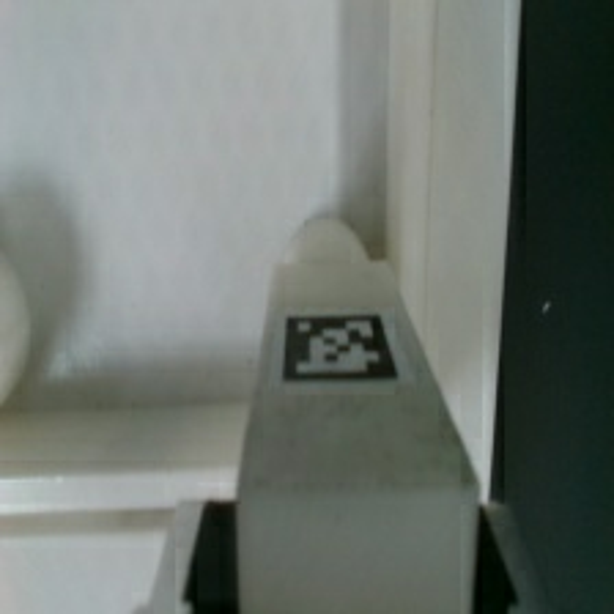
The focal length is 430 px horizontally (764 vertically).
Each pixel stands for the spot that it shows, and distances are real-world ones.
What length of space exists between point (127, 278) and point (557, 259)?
0.143 m

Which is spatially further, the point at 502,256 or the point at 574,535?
the point at 574,535

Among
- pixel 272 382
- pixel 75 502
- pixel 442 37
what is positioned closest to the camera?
pixel 272 382

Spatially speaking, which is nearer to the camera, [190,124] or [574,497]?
[190,124]

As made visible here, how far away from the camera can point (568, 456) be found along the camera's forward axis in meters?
0.157

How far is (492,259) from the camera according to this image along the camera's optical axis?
116 millimetres

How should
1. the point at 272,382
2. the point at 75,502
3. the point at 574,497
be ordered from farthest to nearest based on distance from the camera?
the point at 574,497 → the point at 75,502 → the point at 272,382

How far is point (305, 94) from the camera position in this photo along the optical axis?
134 millimetres

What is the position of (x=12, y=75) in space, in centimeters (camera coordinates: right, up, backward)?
(-9.1, 3.9, -13.2)

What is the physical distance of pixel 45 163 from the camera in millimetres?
136

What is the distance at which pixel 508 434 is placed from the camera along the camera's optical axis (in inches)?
6.11

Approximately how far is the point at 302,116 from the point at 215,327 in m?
0.049

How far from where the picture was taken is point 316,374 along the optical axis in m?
0.077

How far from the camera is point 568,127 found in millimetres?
139

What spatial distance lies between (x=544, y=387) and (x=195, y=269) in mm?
122

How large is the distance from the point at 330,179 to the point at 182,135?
4.7 centimetres

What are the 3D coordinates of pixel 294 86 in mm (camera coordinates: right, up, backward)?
(-5, 37, -133)

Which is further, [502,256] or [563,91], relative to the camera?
[563,91]

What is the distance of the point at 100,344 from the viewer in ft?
0.480

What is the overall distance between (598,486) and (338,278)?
0.118 meters

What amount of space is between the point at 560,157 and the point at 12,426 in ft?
0.615

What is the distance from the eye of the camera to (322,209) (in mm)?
140

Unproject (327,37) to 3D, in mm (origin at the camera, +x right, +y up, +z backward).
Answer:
(5, 45, -131)
